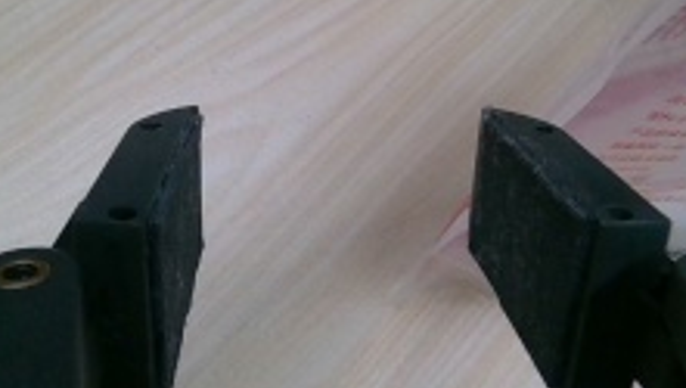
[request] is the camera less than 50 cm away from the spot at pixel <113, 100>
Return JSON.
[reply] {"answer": true}
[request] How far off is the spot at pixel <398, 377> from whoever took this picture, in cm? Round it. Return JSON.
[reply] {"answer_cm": 20}
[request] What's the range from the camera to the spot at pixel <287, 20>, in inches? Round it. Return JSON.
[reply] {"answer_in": 10}
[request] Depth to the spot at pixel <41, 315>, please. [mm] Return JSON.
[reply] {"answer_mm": 66}
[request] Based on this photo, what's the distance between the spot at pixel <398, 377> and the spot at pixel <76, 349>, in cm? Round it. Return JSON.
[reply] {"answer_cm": 15}
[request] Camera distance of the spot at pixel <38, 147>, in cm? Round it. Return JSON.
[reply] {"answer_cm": 21}
